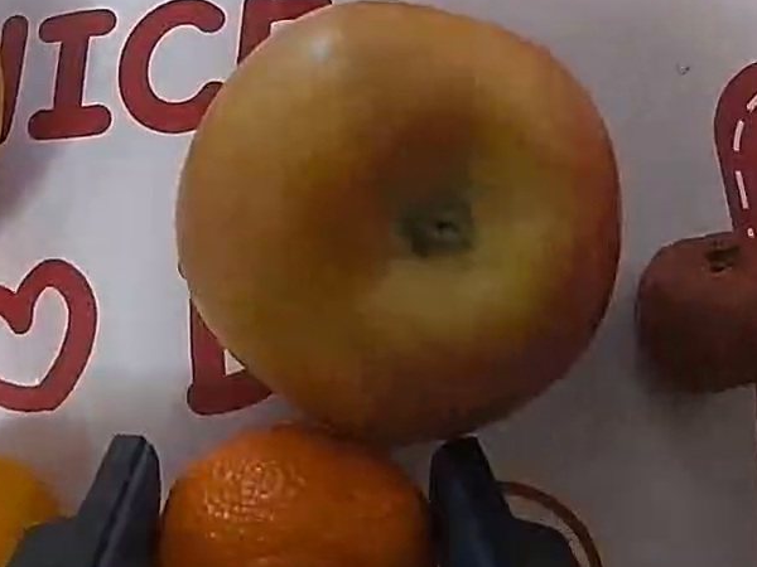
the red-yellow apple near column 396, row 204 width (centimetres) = 6
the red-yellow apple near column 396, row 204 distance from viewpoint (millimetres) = 94
